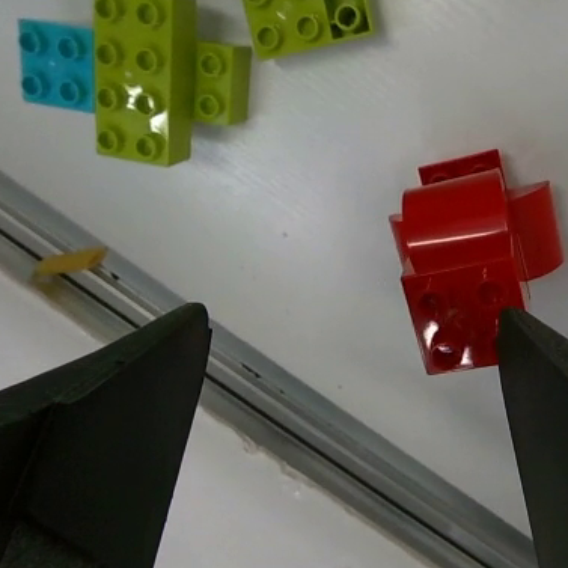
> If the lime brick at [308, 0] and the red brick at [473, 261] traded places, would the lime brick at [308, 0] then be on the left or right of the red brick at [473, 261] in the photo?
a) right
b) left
a
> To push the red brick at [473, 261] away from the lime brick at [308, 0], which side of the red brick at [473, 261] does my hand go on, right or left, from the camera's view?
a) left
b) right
a
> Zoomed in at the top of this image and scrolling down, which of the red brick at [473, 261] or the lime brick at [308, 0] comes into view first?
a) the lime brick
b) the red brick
a
